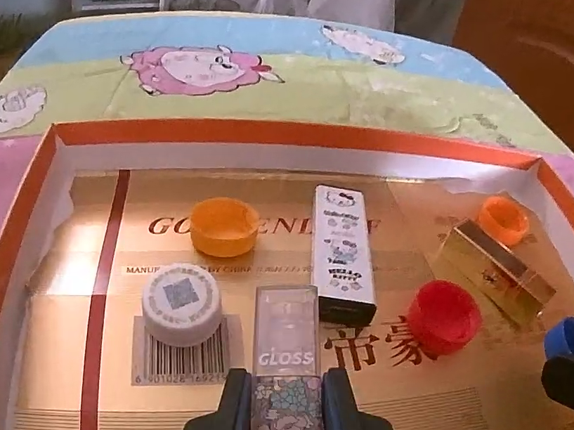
Moving from the printed code to the darker orange cap located at (503, 218), does the horizontal pixel coordinate increase? -> yes
Someone named the side of the light-orange cap located at (223, 225) that the darker orange cap located at (503, 218) is on and got it wrong. Which side did they name, right or left? -> left
Should I advise someone starting from the printed code to search to the left in the image for the red cap located at (444, 315)? -> no
